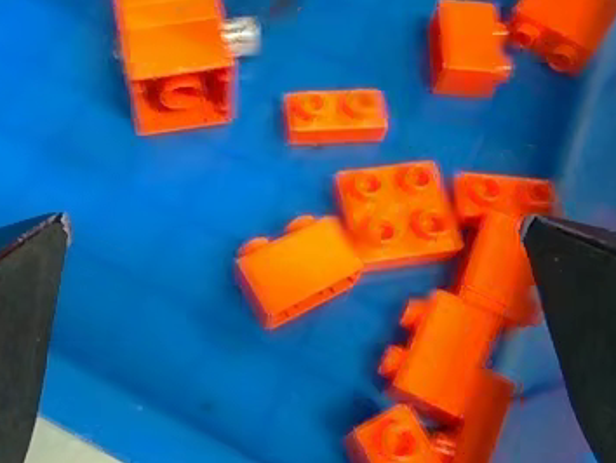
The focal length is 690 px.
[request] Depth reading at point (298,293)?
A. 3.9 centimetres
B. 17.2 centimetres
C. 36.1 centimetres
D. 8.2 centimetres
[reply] B.
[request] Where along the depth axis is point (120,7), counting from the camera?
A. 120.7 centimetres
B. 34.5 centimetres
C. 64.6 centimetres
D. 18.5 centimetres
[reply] D.
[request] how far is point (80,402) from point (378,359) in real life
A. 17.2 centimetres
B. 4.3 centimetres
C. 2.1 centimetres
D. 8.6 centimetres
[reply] D.
